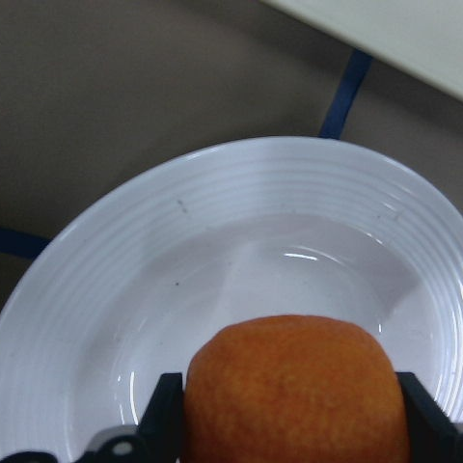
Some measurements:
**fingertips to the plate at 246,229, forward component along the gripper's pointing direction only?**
20 millimetres

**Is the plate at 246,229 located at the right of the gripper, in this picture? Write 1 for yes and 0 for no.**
0

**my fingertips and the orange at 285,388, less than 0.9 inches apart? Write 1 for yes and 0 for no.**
0

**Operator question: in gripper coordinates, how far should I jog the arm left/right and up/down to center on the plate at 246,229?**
14 millimetres to the left, 57 millimetres up

